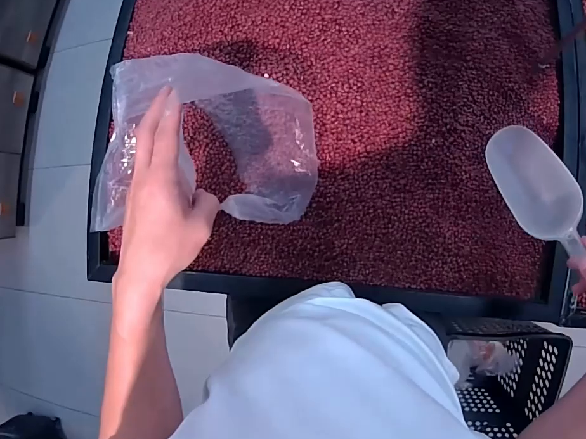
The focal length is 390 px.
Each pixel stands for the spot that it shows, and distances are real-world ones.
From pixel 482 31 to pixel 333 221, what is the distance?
380 mm

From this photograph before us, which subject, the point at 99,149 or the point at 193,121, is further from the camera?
the point at 99,149

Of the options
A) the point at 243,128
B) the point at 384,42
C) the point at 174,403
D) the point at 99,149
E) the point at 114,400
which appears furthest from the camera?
the point at 99,149

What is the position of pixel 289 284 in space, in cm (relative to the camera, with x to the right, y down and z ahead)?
(-0.6, 9.9, 58.2)

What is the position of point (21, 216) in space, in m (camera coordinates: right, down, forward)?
(-1.586, -0.106, 1.869)

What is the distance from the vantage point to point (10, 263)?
74.50 inches

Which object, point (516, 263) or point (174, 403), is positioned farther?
point (516, 263)

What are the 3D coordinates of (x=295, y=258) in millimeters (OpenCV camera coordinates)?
(3, 56, 568)

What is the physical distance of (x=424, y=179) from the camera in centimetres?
51.3

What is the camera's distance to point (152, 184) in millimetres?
302

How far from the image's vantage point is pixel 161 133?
314 mm

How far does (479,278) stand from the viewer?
0.547 meters

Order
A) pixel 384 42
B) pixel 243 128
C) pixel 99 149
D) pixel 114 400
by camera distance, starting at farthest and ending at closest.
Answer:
pixel 99 149, pixel 243 128, pixel 384 42, pixel 114 400

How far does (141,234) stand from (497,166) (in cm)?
44.3

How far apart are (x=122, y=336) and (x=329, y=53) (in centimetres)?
38.9

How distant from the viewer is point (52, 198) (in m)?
1.811

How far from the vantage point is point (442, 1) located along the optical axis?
486 mm

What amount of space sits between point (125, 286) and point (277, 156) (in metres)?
0.269

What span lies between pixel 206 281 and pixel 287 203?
192mm

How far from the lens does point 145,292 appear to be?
0.301 meters

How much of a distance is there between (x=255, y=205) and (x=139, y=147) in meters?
0.194

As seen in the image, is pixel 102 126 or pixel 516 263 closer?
pixel 516 263

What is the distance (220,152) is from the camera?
528mm
